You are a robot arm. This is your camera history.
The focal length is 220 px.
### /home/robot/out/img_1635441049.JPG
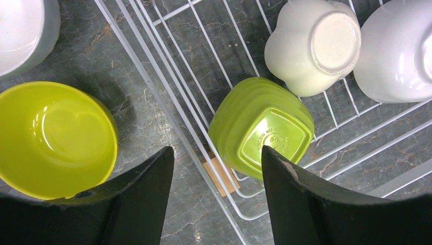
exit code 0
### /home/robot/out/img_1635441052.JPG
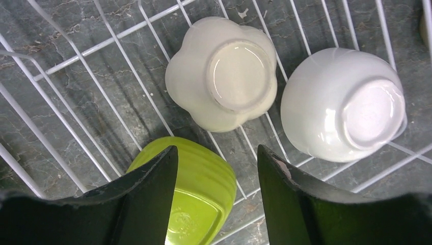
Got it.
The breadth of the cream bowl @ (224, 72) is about 8.5 cm.
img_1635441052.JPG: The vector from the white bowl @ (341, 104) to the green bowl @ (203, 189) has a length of 12.5 cm.
